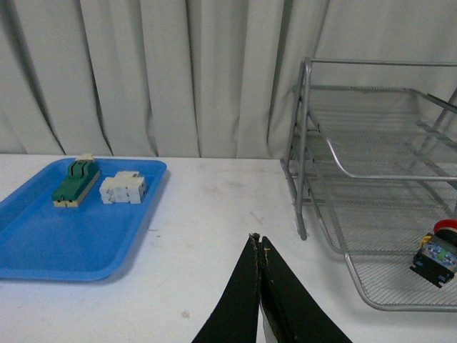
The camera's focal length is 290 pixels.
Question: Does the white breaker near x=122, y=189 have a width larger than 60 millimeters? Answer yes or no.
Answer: yes

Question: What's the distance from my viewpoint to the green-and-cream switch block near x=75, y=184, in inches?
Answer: 21.9 inches

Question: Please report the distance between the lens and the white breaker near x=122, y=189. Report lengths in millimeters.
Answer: 543 millimeters

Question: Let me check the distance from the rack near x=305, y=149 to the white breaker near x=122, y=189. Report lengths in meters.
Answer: 0.345 meters

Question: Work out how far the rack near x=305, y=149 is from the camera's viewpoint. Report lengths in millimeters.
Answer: 481 millimeters

